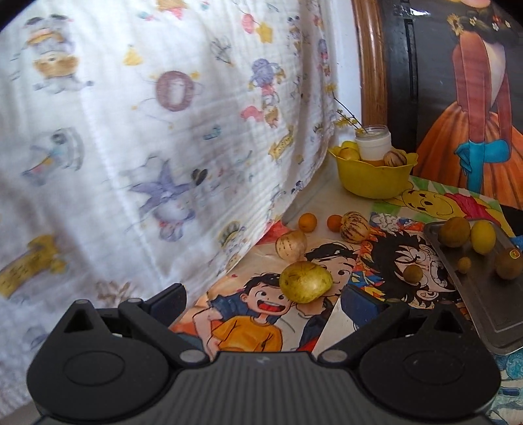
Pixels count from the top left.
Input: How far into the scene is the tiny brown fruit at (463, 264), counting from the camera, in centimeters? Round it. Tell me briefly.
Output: The tiny brown fruit at (463, 264) is at a depth of 28 centimeters.
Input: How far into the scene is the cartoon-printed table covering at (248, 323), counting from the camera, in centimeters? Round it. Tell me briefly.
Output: The cartoon-printed table covering at (248, 323) is at a depth of 27 centimeters.
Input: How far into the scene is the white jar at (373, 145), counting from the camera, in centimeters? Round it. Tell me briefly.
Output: The white jar at (373, 145) is at a depth of 46 centimeters.
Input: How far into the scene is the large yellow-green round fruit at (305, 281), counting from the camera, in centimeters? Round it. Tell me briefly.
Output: The large yellow-green round fruit at (305, 281) is at a depth of 27 centimeters.
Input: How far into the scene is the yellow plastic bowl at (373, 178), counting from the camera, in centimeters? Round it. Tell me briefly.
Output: The yellow plastic bowl at (373, 178) is at a depth of 46 centimeters.
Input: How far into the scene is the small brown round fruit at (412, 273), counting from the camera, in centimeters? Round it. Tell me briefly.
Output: The small brown round fruit at (412, 273) is at a depth of 29 centimeters.
